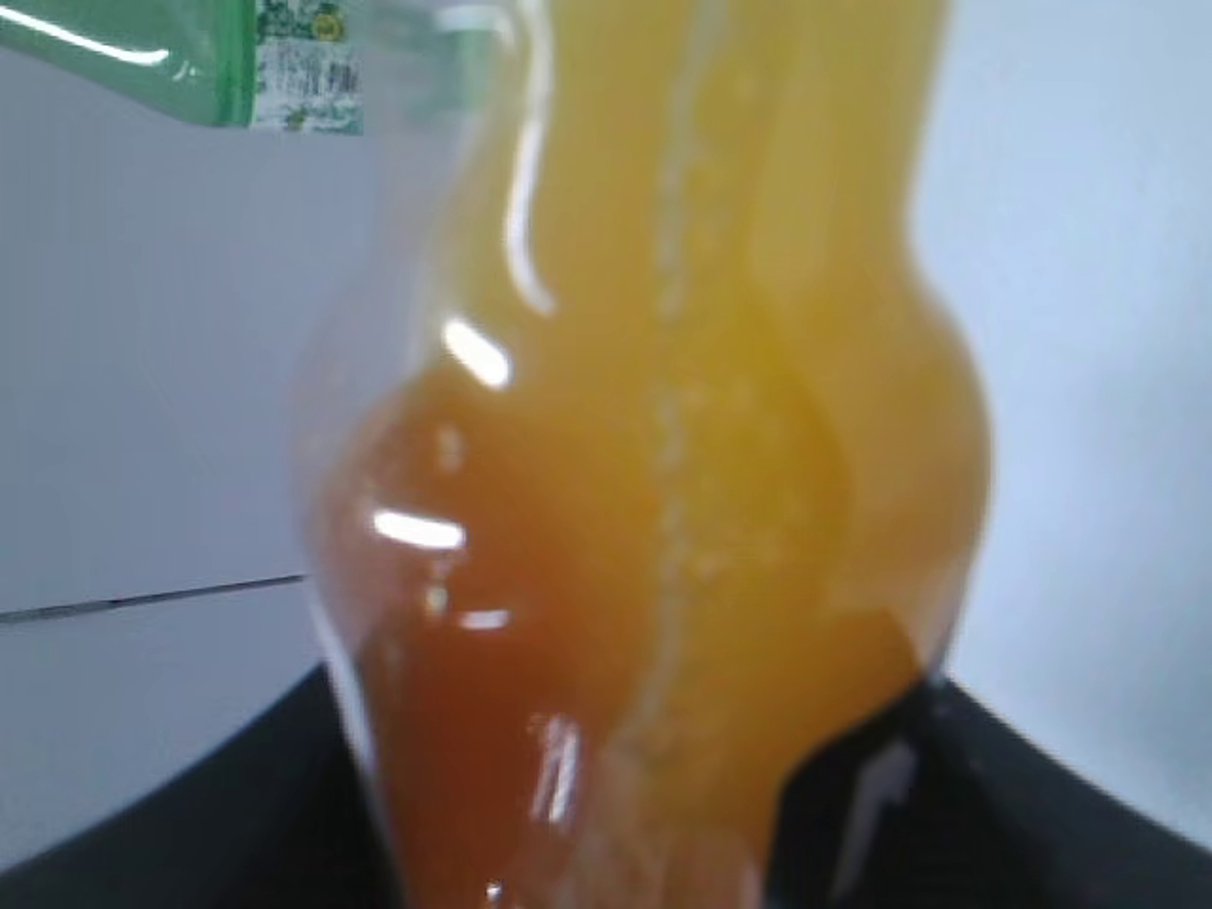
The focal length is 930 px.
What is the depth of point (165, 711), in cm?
36.7
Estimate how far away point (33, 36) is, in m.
0.207
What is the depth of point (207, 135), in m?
0.359
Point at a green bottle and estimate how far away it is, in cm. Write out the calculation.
Position in the image: (271, 65)
Edges: (55, 66), (356, 66)
Span in the image = 356 - 55 = 301 px
Real span ≈ 6.8 cm
Distance = focal length · real span / span in the image = 930 · 6.8 / 301 = 21.0 cm
